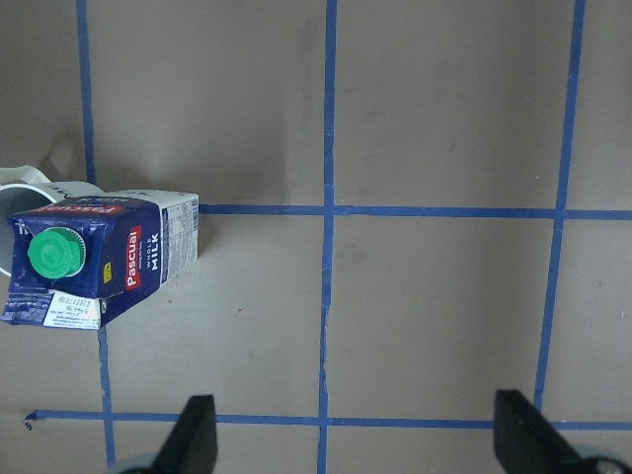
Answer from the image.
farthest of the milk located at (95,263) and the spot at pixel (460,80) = The spot at pixel (460,80).
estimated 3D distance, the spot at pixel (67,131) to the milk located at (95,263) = 24.2 centimeters.
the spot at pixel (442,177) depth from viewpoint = 46.1 centimeters.
